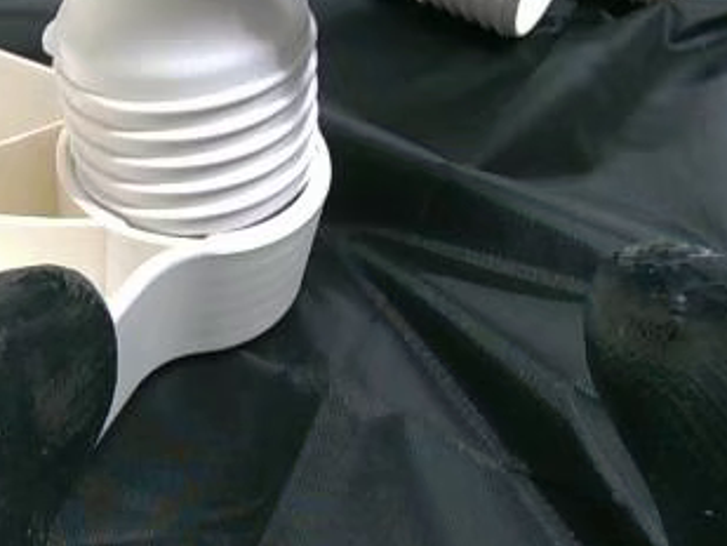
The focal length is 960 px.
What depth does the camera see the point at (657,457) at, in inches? Approx. 3.5 inches
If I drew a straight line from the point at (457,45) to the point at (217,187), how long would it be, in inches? Approx. 6.0 inches
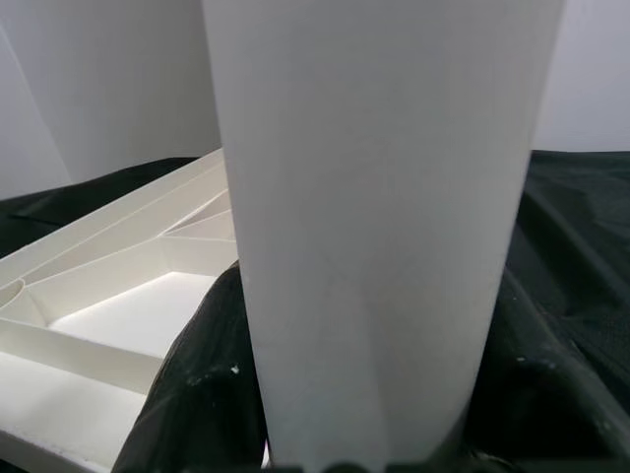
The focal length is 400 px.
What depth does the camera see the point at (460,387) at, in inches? Approx. 2.2 inches
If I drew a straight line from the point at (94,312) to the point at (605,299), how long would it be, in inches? Approx. 13.8 inches
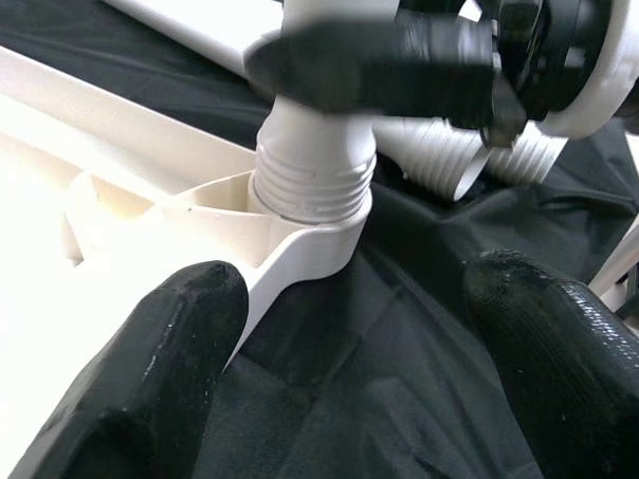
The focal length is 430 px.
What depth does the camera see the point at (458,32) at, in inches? Approx. 4.6 inches
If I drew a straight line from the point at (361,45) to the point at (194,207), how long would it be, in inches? Approx. 3.9 inches
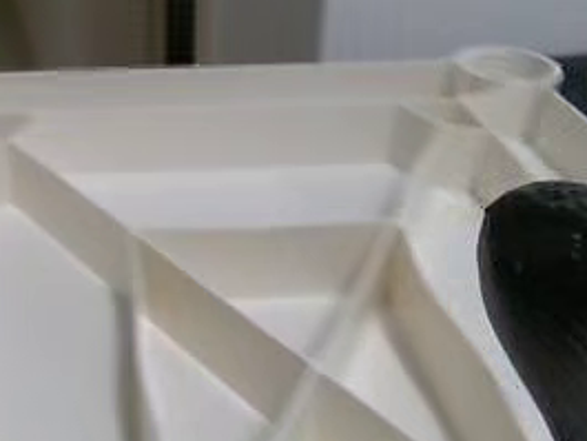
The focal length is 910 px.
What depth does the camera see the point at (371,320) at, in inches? Approx. 13.8 inches
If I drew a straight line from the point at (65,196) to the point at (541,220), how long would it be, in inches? Approx. 12.3 inches
